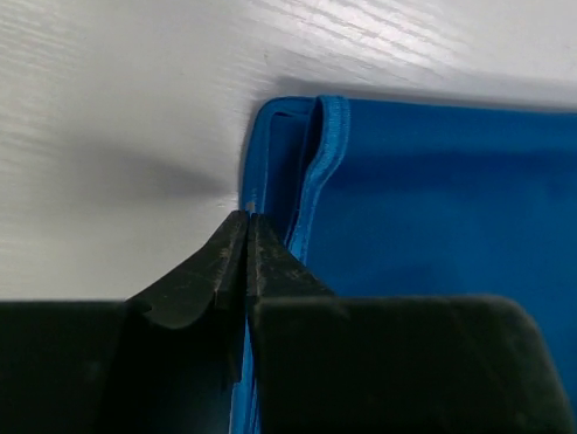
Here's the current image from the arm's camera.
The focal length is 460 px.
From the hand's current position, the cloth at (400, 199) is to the right.
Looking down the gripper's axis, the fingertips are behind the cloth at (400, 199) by 2.4 centimetres.
